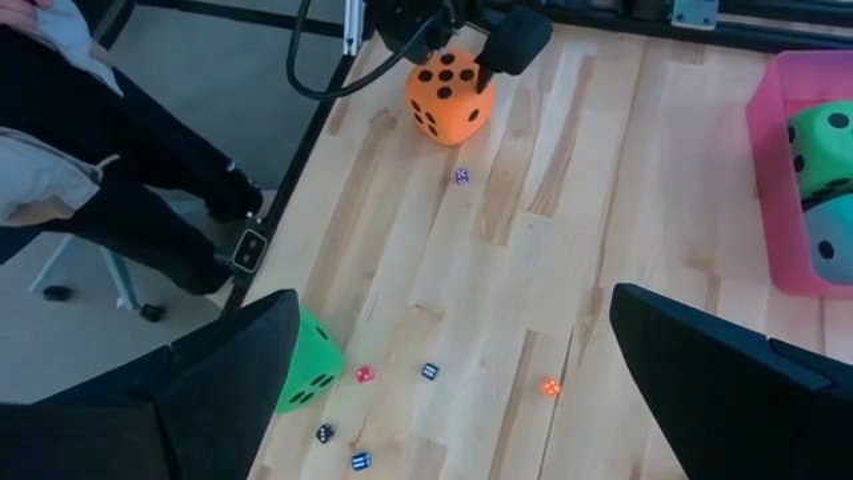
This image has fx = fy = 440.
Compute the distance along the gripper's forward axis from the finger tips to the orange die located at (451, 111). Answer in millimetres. 392
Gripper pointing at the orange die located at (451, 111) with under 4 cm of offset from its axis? yes
